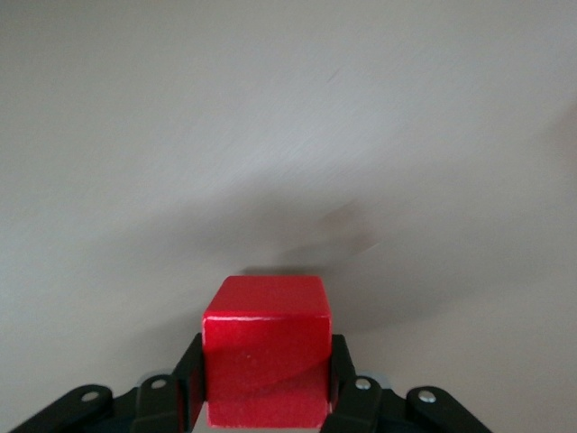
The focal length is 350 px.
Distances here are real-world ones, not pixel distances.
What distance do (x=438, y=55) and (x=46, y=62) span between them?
0.217 metres

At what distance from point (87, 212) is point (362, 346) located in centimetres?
17.8

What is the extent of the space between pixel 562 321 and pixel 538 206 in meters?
0.072

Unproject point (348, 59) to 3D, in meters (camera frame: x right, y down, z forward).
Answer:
(0.032, -0.089, 0.193)

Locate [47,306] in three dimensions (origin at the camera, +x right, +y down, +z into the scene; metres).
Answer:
(-0.143, 0.050, 0.203)

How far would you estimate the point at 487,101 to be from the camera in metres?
0.196

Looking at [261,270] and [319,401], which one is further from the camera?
[261,270]

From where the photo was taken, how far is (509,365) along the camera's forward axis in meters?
0.210

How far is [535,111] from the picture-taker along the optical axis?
19.7 cm

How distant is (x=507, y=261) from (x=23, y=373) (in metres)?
0.294

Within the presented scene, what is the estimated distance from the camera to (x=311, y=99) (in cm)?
19.5

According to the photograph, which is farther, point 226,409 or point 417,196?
point 417,196

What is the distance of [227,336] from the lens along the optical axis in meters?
0.135

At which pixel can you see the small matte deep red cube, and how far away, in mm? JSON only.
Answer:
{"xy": [266, 360], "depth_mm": 137}

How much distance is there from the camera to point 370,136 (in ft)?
0.646

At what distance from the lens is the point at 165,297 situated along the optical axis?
203 millimetres

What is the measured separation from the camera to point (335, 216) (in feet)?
0.659
